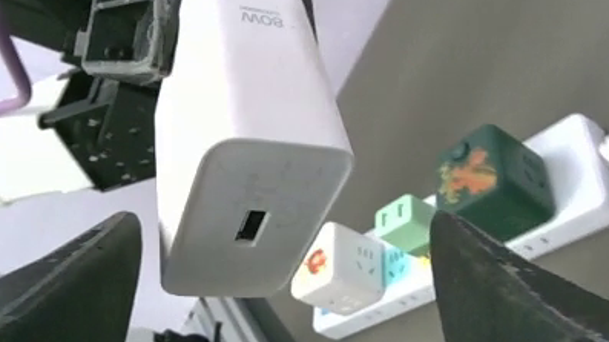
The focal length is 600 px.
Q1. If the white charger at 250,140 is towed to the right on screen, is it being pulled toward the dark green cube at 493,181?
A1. yes

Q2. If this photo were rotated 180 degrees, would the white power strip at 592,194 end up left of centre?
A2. yes

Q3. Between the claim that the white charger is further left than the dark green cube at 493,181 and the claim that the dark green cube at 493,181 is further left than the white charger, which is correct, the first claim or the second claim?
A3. the first claim

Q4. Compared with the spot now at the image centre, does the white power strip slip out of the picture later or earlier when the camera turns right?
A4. later

